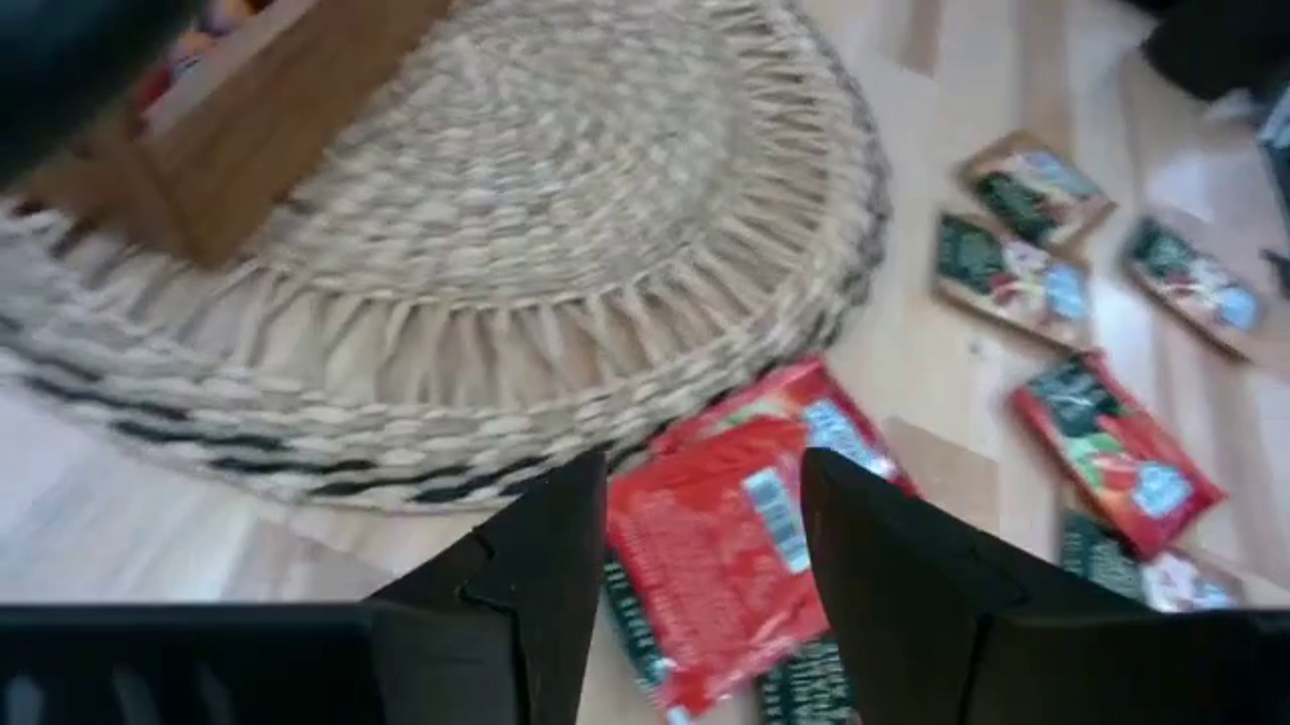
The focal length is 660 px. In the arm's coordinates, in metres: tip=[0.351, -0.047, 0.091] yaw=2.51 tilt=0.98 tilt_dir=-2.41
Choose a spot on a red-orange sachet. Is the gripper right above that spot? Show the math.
Red-orange sachet: pixel (710, 534)
Going straight down, the gripper lands at: (592, 611)
Gap right in the image ≈ 0.031 m
Gap up in the image ≈ 0.020 m
Image right, in the arm's axes = (cos(yaw), sin(yaw)) = (cos(2.51), sin(2.51)) = (-0.807, 0.590)
Image up, in the arm's axes = (-sin(yaw), cos(yaw)) = (-0.590, -0.807)
Move = gap right × image right + gap up × image up = 0.031 × (-0.807, 0.590) + 0.020 × (-0.590, -0.807) = (-0.037, 0.002) m
Goal = tip + move = (0.351, -0.047) + (-0.037, 0.002) = (0.314, -0.045) m
Distance to move = √((-0.037)² + 0.002²) = 0.037 m
Lined up (within 0.02 m)? 0.037 ≥ 0.02, so no
